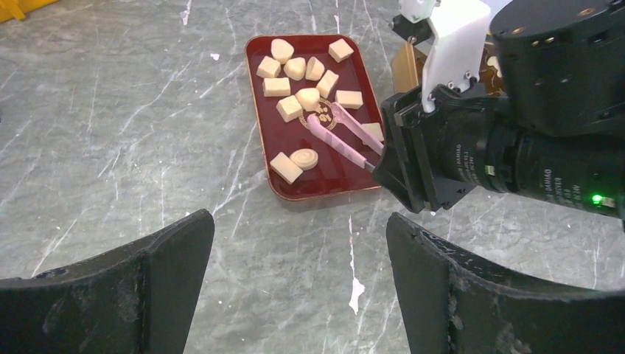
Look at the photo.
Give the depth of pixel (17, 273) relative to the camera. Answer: Somewhere near 0.305m.
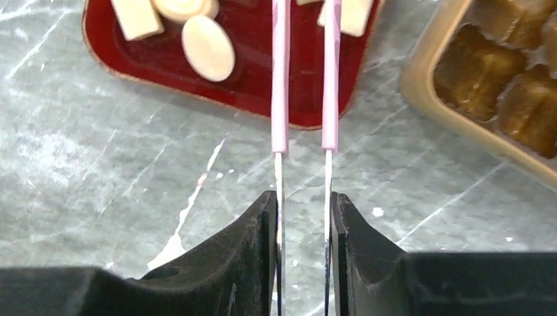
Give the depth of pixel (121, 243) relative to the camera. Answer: Somewhere near 0.283m.
